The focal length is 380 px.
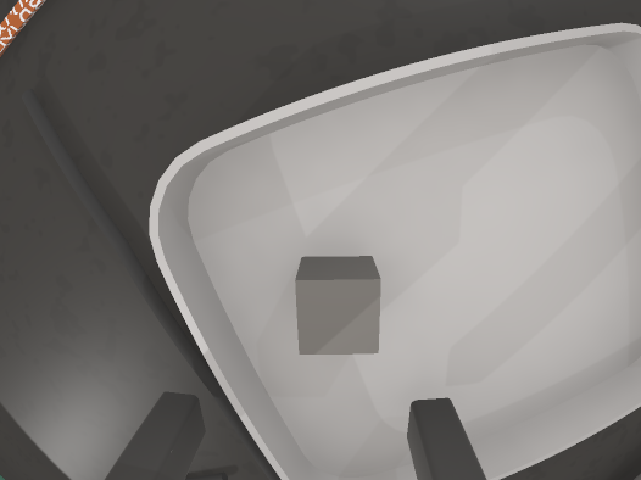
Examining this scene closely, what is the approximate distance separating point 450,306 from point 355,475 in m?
0.075

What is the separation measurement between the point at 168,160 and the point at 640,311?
0.169 metres

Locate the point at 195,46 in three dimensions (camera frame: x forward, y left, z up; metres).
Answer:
(0.093, 0.035, 0.054)

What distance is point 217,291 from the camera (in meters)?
0.106

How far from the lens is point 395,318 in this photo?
4.19 inches

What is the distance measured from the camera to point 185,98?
97 mm

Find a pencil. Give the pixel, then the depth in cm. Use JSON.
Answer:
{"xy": [16, 24], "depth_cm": 8.5}

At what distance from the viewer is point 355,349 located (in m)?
0.088

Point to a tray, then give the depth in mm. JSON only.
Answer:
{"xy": [471, 245], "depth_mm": 101}

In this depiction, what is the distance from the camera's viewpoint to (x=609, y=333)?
0.349 feet

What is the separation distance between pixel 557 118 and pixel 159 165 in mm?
116

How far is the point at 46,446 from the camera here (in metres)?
0.132

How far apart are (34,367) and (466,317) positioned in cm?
16.5

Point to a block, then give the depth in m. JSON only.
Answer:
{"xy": [338, 305], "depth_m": 0.085}

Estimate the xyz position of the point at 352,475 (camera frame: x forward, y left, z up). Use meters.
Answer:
(0.122, -0.011, -0.087)

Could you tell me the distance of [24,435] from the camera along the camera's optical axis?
13.2cm

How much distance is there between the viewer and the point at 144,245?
107mm
